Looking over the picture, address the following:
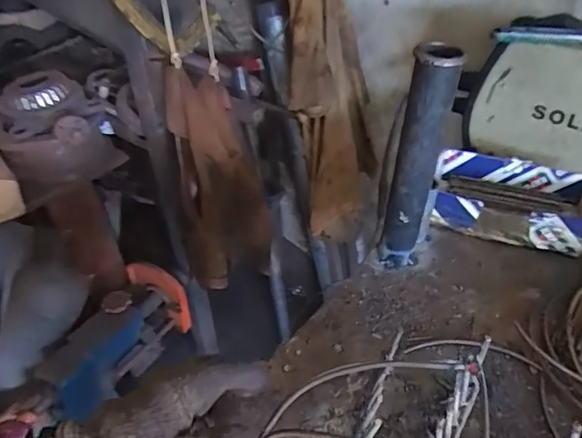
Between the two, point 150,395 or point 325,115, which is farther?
point 325,115

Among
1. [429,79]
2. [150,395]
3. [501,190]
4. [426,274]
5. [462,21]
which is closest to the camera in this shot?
[150,395]

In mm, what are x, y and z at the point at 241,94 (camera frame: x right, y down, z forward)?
(-124, -314, 1197)

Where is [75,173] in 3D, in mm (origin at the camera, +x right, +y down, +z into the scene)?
(-441, -95, 1014)

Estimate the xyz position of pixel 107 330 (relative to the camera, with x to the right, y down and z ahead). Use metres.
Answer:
(-0.425, 0.260, 1.162)

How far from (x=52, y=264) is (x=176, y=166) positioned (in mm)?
359

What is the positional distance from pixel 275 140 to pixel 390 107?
1.201ft

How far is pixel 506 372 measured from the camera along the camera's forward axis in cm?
52.1

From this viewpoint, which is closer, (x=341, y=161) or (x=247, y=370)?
(x=247, y=370)

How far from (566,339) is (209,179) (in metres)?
0.705

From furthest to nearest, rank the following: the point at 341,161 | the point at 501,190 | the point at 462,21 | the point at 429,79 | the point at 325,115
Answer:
the point at 341,161
the point at 325,115
the point at 462,21
the point at 501,190
the point at 429,79

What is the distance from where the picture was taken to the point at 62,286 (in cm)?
112.8

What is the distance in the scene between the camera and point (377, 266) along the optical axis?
662 mm

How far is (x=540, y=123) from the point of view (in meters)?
0.732

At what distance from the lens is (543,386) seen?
1.654 ft

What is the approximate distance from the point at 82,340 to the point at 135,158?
1.682 ft

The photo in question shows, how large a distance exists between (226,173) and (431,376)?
592mm

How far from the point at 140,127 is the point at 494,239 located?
2.608 ft

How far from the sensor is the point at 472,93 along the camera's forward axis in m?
0.795

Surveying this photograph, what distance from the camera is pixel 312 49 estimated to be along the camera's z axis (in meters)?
0.952

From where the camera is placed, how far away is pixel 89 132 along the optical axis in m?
0.964

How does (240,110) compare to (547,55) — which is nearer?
(547,55)

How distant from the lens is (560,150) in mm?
723
